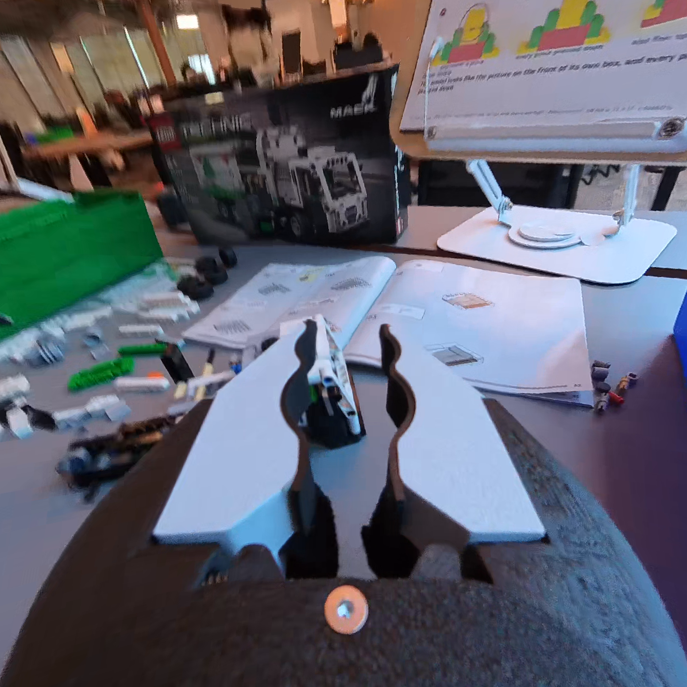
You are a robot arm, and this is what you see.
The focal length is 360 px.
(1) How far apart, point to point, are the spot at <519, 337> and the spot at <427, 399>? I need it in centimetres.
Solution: 23.9 centimetres
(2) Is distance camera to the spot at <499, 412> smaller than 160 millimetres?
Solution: yes
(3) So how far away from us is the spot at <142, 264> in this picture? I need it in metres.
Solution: 0.592 metres
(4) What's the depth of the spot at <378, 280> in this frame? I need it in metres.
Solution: 0.390 metres
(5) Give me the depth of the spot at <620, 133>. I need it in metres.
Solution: 0.262 metres
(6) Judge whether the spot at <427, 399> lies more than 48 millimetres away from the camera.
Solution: yes
